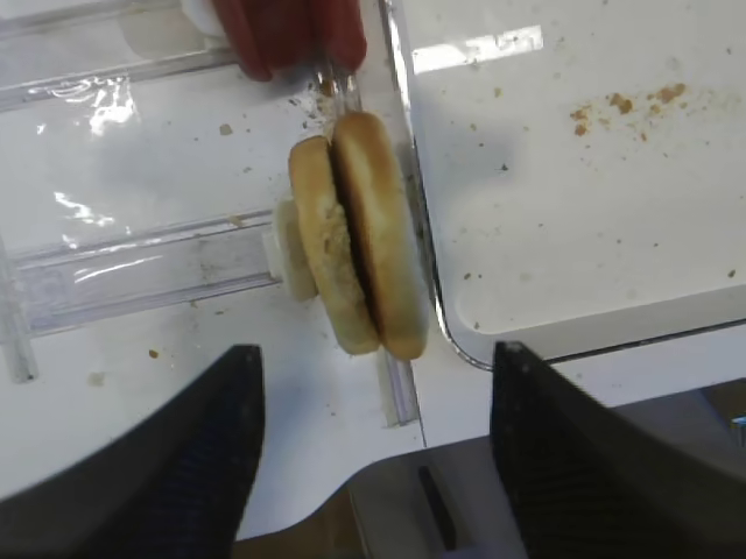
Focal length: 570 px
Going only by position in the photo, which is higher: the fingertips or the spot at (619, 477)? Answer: the fingertips
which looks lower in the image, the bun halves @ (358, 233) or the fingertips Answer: the fingertips
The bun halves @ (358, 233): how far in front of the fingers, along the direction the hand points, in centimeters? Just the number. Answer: 7.1
